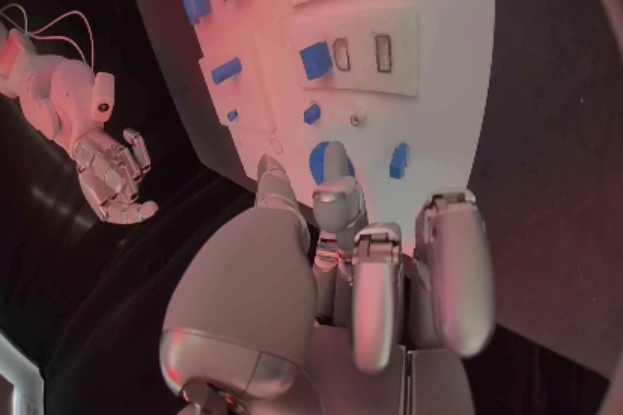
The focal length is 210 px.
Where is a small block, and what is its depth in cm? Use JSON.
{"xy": [316, 60], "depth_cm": 14.7}
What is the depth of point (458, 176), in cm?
14.0
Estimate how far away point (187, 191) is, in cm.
95.7
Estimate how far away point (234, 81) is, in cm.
25.3
